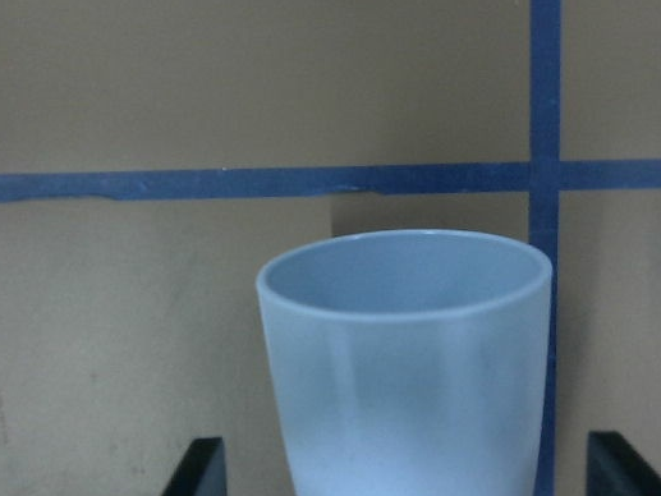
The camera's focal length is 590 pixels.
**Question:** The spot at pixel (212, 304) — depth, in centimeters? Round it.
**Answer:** 21 cm

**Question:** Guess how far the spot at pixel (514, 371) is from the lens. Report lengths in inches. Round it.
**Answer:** 6 in

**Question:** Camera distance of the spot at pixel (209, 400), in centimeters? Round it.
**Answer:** 22 cm

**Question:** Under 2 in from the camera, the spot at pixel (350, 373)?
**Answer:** nope

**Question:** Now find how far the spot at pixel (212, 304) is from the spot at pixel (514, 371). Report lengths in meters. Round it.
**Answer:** 0.11 m

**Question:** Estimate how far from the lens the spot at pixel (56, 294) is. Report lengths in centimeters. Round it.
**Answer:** 21 cm

